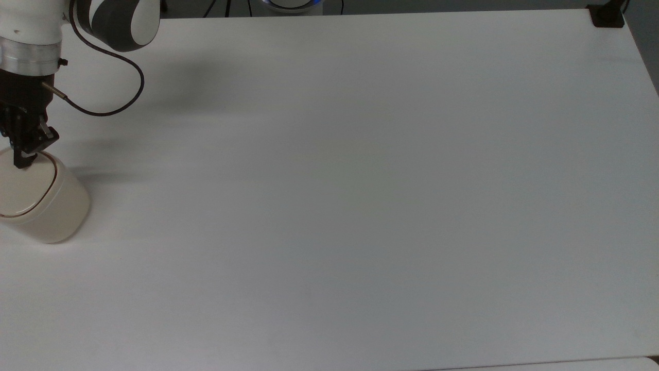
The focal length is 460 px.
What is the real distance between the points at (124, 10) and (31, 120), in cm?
22.4
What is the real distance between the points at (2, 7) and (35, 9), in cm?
3.7
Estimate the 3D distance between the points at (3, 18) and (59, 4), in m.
0.069
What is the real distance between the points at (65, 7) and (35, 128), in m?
0.184
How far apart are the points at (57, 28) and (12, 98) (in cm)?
12.1
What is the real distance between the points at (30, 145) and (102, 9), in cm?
24.3
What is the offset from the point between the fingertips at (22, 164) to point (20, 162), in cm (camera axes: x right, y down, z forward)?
0.6, -0.3, -1.5
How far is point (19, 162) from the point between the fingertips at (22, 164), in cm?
1.9
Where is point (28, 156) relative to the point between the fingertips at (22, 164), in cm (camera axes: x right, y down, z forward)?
2.0, -1.2, -1.6
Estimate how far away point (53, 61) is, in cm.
65.2
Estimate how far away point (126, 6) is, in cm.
63.4
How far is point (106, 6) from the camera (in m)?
0.632
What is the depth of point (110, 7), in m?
0.631
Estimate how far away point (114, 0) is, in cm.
63.0
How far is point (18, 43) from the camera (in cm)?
60.7
